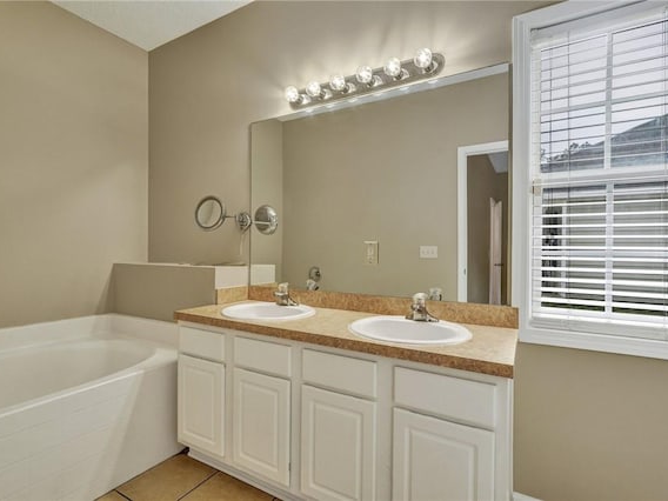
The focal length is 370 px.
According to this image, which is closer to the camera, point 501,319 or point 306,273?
point 501,319

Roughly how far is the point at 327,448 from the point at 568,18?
6.56 feet

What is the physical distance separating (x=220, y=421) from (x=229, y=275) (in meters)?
0.87

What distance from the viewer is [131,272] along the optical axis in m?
2.67

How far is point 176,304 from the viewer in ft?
7.97

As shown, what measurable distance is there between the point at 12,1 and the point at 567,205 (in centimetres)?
330

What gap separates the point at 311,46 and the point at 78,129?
1733 mm

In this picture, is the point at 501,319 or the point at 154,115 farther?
the point at 154,115

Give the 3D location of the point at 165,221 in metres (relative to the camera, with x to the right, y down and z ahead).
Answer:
(-1.35, -0.23, 2.90)

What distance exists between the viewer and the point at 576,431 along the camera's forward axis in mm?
1522

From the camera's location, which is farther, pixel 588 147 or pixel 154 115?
pixel 154 115

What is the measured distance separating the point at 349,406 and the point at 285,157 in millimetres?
1517

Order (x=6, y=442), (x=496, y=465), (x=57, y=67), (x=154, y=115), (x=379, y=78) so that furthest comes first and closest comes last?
(x=154, y=115) > (x=57, y=67) > (x=379, y=78) > (x=6, y=442) > (x=496, y=465)

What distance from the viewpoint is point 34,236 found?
2317 mm

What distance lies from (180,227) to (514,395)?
245 cm

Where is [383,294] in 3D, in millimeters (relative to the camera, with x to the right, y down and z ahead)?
(260, 232, 1940)

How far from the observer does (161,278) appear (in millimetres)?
2516

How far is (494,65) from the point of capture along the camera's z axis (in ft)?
5.47

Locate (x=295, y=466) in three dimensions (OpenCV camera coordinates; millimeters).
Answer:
(-163, 913, 1553)

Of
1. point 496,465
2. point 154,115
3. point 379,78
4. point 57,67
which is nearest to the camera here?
point 496,465

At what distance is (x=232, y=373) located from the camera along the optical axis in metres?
1.74

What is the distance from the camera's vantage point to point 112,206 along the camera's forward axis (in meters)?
2.75

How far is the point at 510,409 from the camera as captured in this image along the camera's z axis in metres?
1.18
